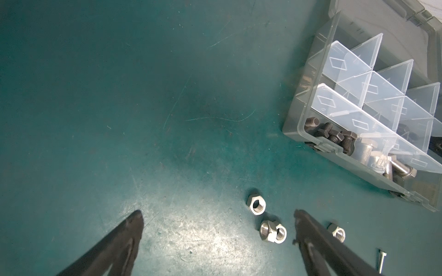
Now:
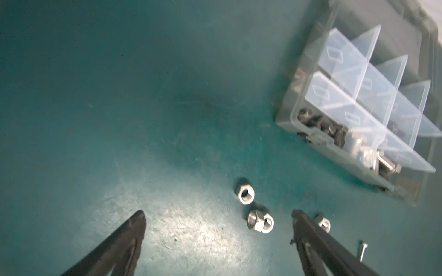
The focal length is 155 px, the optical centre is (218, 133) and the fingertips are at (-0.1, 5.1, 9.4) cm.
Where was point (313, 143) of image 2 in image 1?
[322, 151]
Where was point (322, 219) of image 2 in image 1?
[336, 228]
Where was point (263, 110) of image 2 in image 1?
[269, 121]
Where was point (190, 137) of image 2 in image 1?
[201, 151]
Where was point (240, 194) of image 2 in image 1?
[251, 204]
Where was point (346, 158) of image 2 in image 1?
[356, 165]
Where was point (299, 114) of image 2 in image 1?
[305, 124]
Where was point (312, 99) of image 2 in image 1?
[318, 108]
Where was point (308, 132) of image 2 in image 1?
[316, 141]
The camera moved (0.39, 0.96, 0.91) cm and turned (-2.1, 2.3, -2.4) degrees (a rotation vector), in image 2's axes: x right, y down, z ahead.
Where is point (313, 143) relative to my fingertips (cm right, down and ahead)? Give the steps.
In image 1: (322, 151)
Lens distortion: small
Without the rotation = (322, 151) rotated by (2.1, -2.3, 2.4) degrees = (312, 149)
Shift in y = 149 − 143 = 6 px, too small to triangulate
Depth by eye ≈ 23.6 cm
Right of the camera = (x − centre x) × depth / focal length = (313 − 218) × 23.6 / 155 = 14.5 cm
Down from the camera = (y − centre y) × depth / focal length = (143 − 133) × 23.6 / 155 = 1.5 cm
Offset = (right, down, depth) − fingertips = (14.5, 1.5, 23.6) − (-0.1, 5.1, 9.4) = (14.6, -3.6, 14.2) cm
Is that point where the fingertips would close? no
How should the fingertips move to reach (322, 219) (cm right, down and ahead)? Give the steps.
In image 1: (336, 228)
Lens distortion: small
Without the rotation = (336, 228) rotated by (2.1, -2.3, 2.4) degrees = (320, 222)
Shift in y = 222 − 219 = 3 px, too small to triangulate
Depth by eye ≈ 25.5 cm
Right of the camera ≈ 17.2 cm
Down from the camera ≈ 13.4 cm
Offset = (right, down, depth) − fingertips = (17.2, 13.4, 25.5) − (-0.1, 5.1, 9.4) = (17.3, 8.3, 16.1) cm
Is that point where the fingertips would close? no
